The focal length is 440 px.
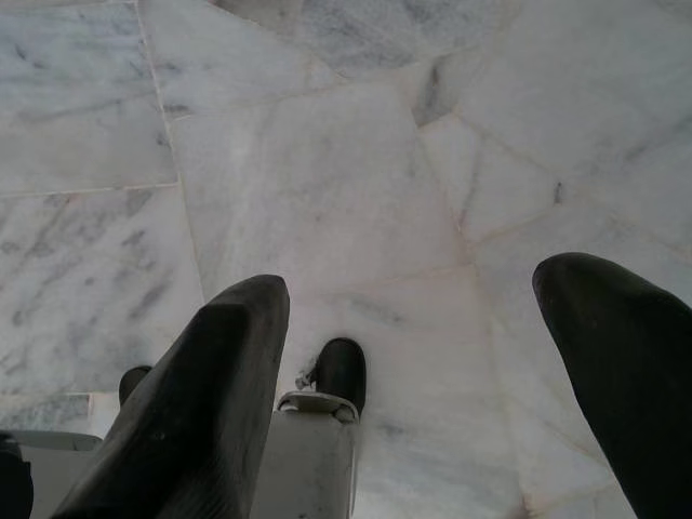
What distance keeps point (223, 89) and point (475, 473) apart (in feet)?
2.270

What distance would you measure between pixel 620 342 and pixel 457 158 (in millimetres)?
626

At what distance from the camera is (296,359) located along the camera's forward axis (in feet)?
2.132

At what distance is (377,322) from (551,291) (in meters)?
0.561

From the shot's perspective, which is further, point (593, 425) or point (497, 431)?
point (497, 431)

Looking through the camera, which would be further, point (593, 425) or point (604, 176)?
point (604, 176)

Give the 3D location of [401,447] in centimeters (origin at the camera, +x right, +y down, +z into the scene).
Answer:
(7.9, 27.8, 62.9)

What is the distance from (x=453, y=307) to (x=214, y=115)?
1.557 feet

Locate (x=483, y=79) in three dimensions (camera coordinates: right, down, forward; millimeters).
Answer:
(210, -267, 671)

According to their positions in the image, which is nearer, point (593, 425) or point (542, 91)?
point (593, 425)

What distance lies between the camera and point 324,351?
2.096 ft

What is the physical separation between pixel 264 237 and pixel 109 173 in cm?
27.3

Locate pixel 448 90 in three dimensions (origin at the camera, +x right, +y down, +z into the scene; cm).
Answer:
(15.6, -25.1, 67.3)

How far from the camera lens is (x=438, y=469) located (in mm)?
624

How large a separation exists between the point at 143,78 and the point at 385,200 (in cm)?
44.0

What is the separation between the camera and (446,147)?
2.185 feet

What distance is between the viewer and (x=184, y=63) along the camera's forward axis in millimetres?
705

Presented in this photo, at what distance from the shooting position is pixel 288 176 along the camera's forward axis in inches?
26.69

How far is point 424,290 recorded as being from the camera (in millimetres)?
648

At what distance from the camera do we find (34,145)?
2.328 feet

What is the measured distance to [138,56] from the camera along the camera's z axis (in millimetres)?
712
